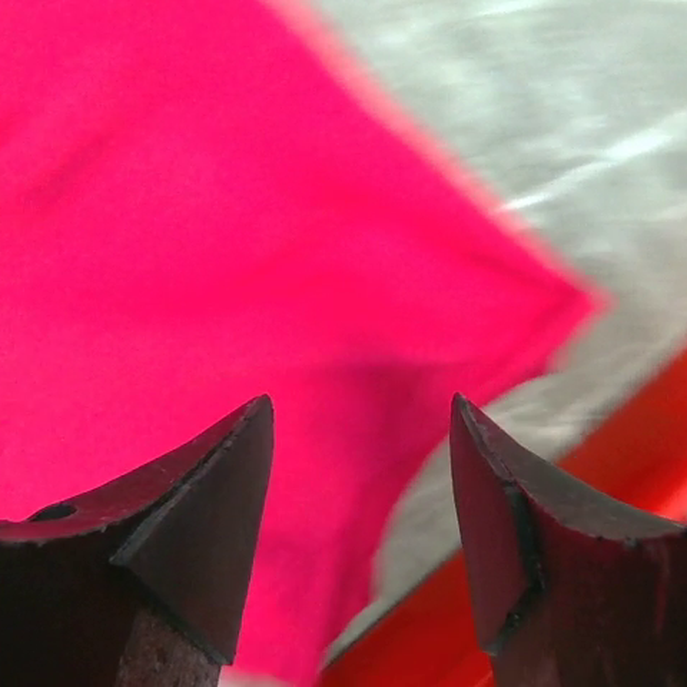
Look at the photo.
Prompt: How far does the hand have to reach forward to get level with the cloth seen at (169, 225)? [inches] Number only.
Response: 2.9

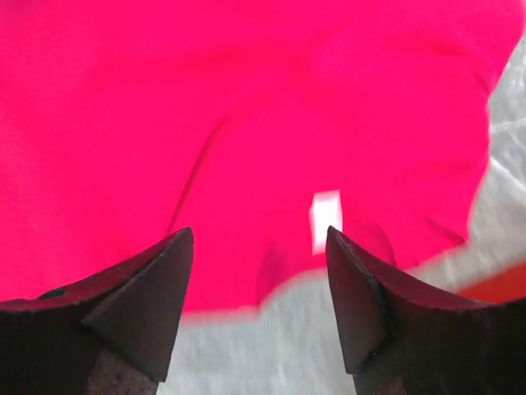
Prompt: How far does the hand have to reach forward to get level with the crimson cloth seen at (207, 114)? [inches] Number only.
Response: 5.2

